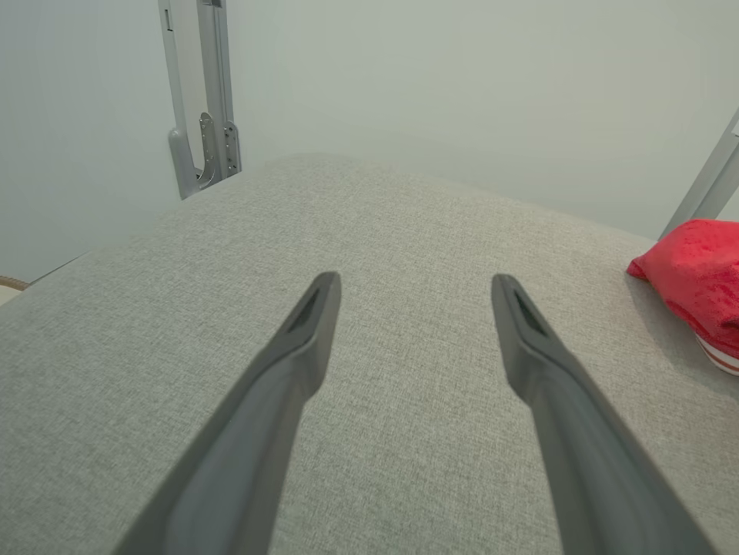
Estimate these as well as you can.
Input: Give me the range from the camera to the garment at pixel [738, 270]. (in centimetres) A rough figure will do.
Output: Around 21cm
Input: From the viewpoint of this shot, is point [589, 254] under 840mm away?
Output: Yes
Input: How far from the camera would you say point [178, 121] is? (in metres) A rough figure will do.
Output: Around 0.78m
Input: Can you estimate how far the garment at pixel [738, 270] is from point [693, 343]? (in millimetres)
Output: Around 75mm
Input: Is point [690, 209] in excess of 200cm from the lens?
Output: No
